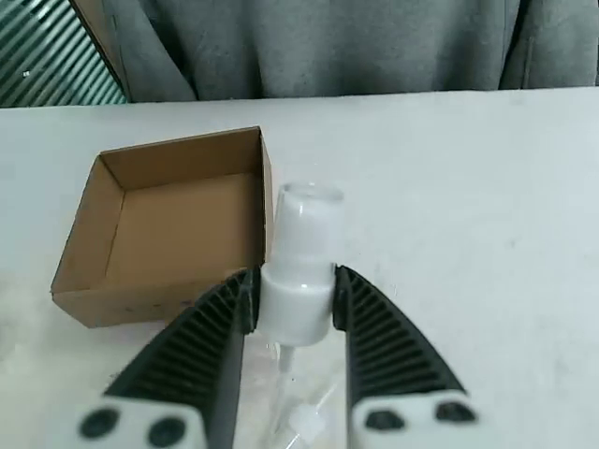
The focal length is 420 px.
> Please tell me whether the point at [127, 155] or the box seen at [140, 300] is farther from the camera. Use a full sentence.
Comparing the box seen at [140, 300] and the point at [127, 155], the more distant object is the point at [127, 155].
